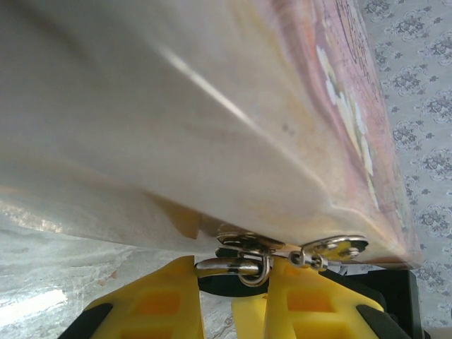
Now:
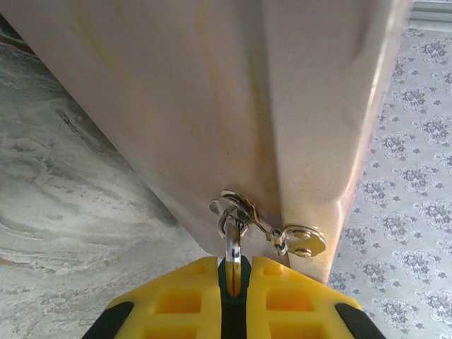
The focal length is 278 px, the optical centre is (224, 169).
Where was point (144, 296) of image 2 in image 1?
on the gripper
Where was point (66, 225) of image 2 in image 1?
[37, 252]
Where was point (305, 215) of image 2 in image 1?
moved
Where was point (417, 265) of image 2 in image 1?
out of view
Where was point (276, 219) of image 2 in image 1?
moved
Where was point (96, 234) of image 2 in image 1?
[76, 254]
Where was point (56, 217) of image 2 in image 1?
[22, 247]
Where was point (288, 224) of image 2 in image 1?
moved
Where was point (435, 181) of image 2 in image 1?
out of view
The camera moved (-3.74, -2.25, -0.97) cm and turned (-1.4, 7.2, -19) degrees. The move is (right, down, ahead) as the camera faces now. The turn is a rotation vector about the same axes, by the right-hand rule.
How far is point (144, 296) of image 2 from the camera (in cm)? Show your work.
In image 1: it moves with the camera, so can't triangulate
Depth by eye: about 6.7 cm
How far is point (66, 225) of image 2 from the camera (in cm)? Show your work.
In image 1: (37, 252)
Lens distortion: small
Without the rotation = (37, 252) rotated by (1.4, -7.2, 19) degrees = (-36, 175)
Shift in x = -36 - 66 = -102 px
Pixels from centre = -36 - 224 = -260 px
Depth = (focal length * move right - pixels from centre * move ahead) / shift = (278 * (-3.74) - (-260) * (-0.97)) / (-102) = (-1039.72 - 252.2) / (-102) = -1291.92 / (-102) = 12.7 cm
